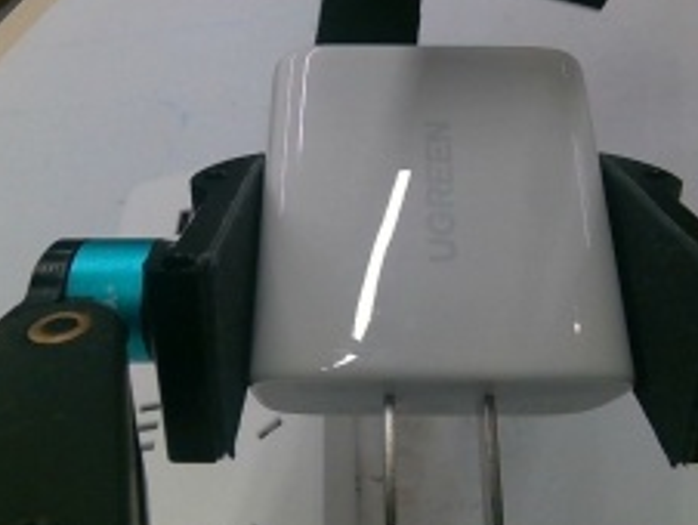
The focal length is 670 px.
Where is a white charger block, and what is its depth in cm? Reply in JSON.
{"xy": [443, 301], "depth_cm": 9.2}
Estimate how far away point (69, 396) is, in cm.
6.1
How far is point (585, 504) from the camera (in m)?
0.176
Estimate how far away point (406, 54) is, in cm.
12.0
